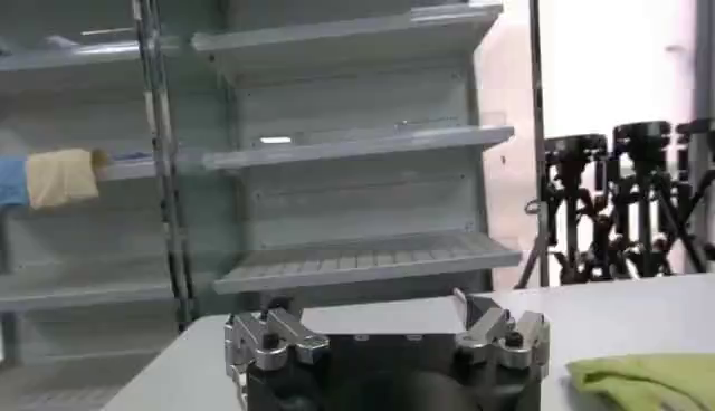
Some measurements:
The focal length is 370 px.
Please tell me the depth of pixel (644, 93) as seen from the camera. Estimated at 1.6 m.
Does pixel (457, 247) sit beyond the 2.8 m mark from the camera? No.
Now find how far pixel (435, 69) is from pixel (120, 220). Around 1.3 m, point to point.
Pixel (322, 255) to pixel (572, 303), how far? ~0.8 m
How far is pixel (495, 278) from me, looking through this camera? 1.4 m from the camera.
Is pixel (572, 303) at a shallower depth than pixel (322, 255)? Yes.
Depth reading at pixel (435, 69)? Maybe 1.4 m.
